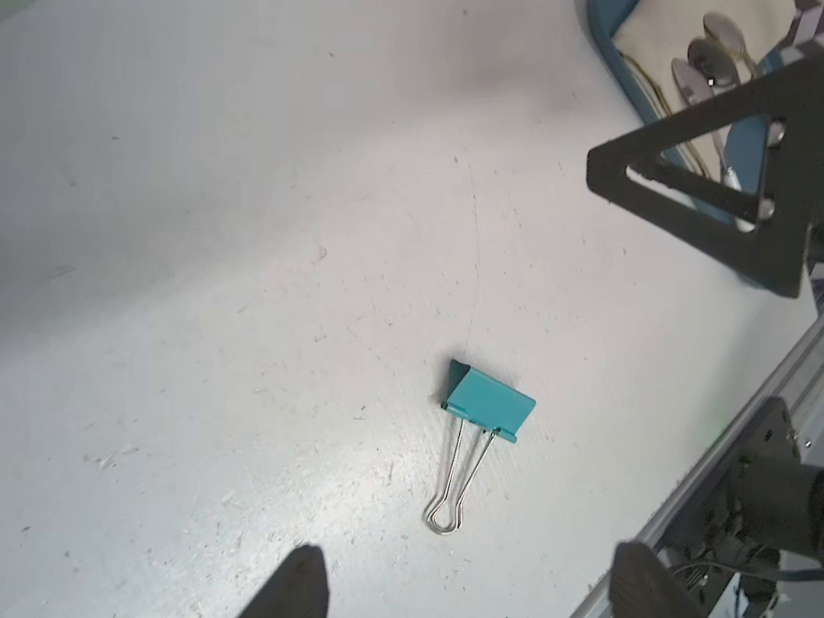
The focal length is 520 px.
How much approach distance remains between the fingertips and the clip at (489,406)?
6.3 in.
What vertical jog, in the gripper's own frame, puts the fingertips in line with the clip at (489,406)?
4.2 in down.
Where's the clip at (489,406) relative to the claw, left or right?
Right.
